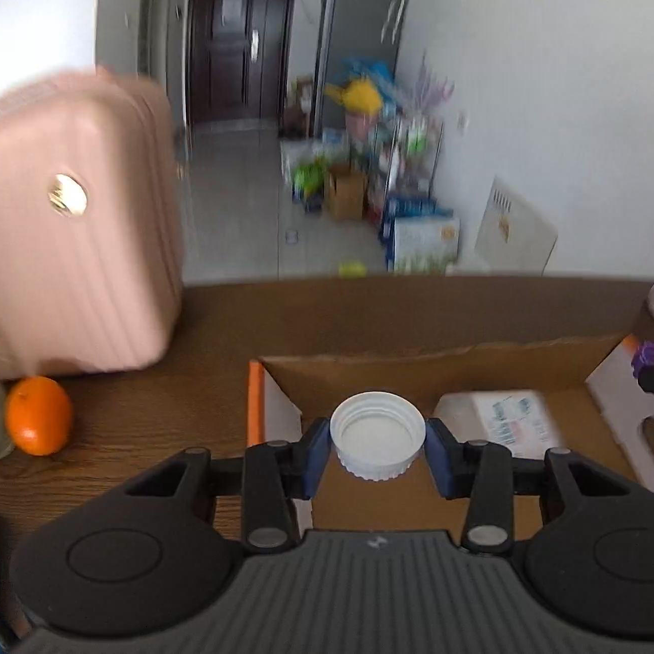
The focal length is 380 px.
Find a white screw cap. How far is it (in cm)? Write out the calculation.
Position in the image: (378, 431)
Edge pixels: (377, 391), (377, 481)
Size in the image = 481 - 391 = 90 px
True size ~ 3.5 cm
Distance = focal length * true size / size in the image = 380 * 3.5 / 90 = 14.8 cm
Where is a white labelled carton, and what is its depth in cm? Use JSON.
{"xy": [507, 419], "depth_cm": 25.4}
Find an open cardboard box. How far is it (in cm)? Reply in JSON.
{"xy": [431, 362], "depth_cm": 26.9}
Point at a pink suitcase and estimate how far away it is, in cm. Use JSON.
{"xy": [74, 226], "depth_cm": 17.5}
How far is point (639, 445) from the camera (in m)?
0.28
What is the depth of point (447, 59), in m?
1.51
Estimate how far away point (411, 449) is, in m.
0.14
